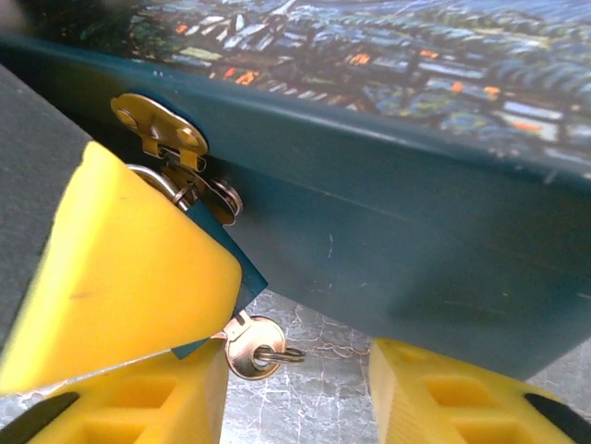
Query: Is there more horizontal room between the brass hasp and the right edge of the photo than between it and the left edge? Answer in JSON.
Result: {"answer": "yes"}
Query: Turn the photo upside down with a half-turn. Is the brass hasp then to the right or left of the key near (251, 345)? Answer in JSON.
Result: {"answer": "right"}
